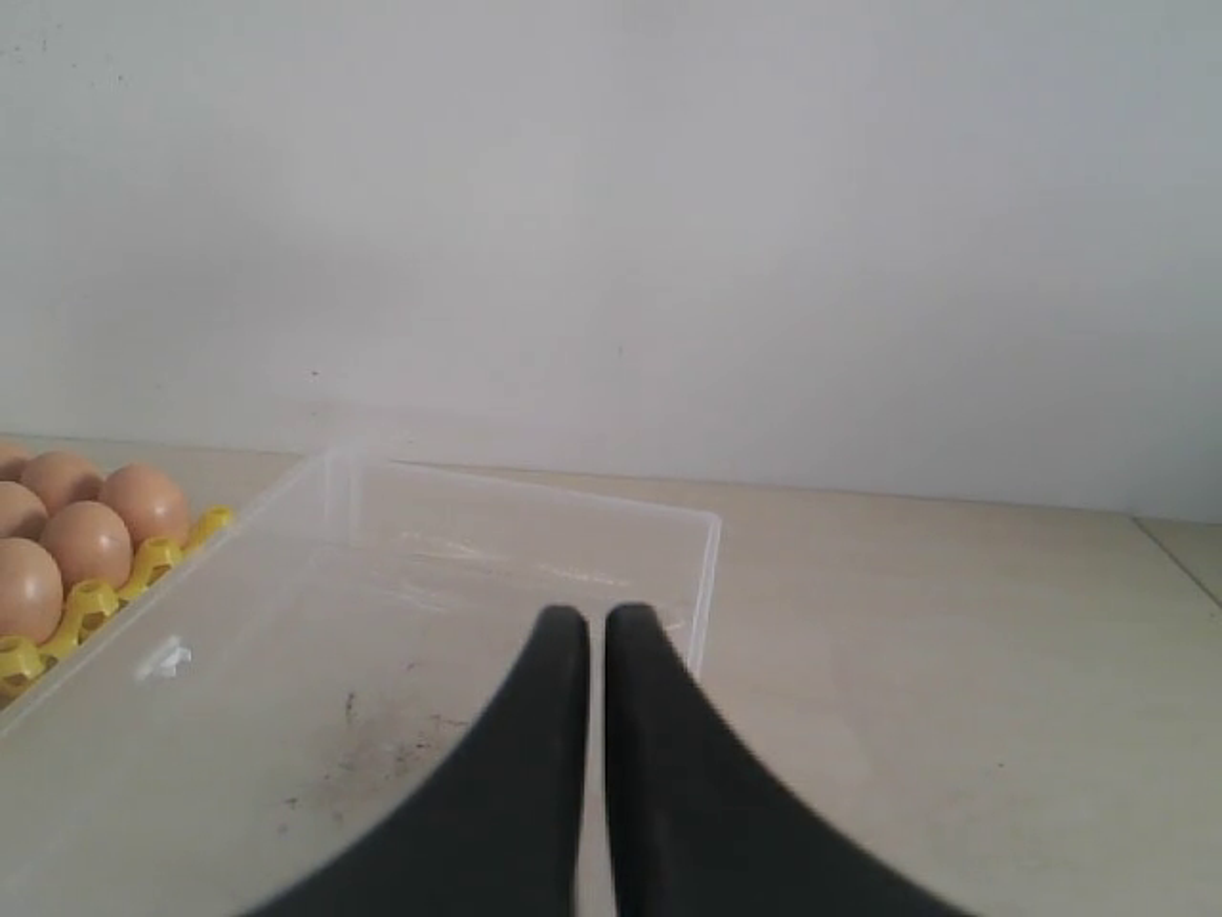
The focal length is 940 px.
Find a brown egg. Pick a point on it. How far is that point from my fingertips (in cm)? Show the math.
Where the fingertips would meet: at (603, 670), depth ≈ 12.0 cm
Brown egg: at (31, 587), depth ≈ 43.8 cm
Ahead = object depth - fingertip depth = 43.8 - 12.0 = 31.8 cm
Right of the fingertips ≈ -26.5 cm
Down from the fingertips ≈ 4.5 cm
Total distance = √(ahead² + right² + down²) = √(31.8² + (-26.5)² + 4.5²) = 41.6 cm
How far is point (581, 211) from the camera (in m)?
0.632
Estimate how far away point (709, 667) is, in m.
0.501
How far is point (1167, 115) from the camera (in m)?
0.574
